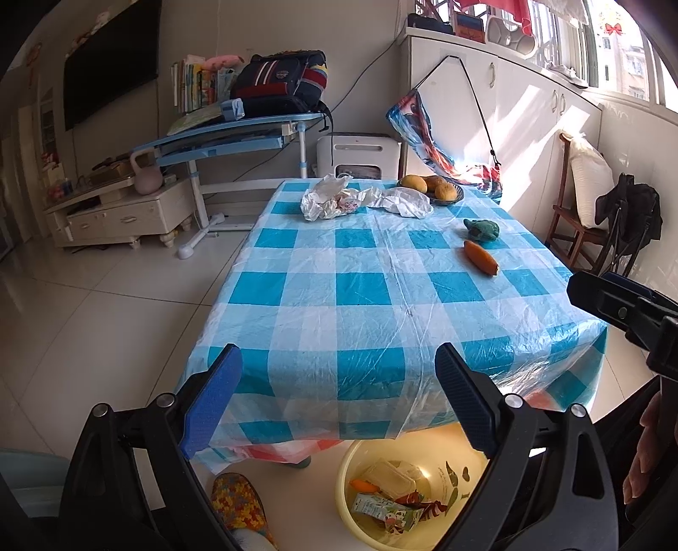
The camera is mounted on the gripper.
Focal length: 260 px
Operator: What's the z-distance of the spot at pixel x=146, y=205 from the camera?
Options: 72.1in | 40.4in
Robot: 40.4in
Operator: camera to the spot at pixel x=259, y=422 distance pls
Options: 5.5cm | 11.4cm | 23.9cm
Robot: 23.9cm
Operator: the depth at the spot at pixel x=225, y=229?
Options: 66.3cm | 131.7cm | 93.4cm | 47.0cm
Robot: 131.7cm
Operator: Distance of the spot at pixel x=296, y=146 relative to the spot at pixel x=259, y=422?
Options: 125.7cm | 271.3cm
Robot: 125.7cm
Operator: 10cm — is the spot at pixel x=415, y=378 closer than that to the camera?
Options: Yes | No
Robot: No
